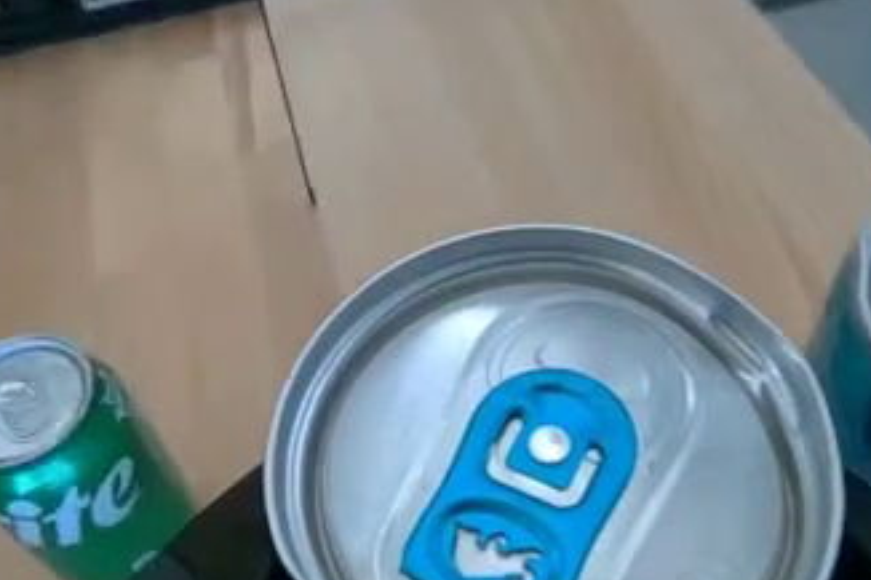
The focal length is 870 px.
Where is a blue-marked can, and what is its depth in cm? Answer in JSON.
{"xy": [557, 493], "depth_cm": 8.4}
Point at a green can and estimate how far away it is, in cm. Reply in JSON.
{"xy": [57, 458], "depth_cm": 29.6}
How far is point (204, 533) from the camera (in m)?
0.080
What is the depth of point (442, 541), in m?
0.082
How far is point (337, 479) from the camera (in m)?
0.087
